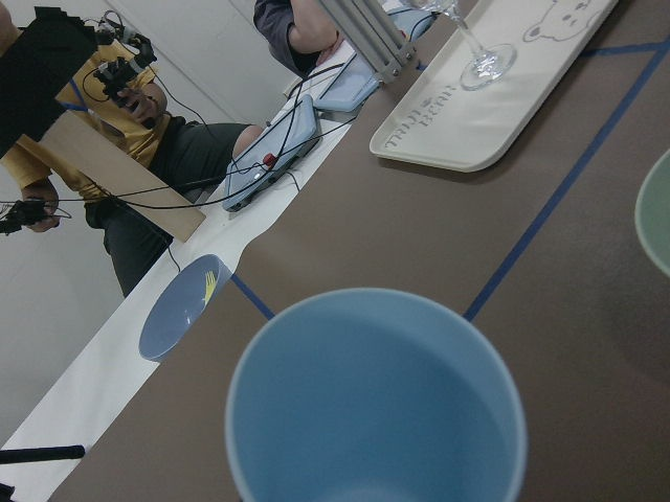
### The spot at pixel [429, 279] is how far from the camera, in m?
0.431m

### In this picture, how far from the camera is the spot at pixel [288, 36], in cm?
139.5cm

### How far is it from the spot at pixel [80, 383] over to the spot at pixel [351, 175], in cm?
91.2cm

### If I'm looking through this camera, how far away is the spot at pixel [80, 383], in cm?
115.7cm

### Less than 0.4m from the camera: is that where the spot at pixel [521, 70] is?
Nope

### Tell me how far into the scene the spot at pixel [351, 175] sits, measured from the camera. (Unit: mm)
640mm

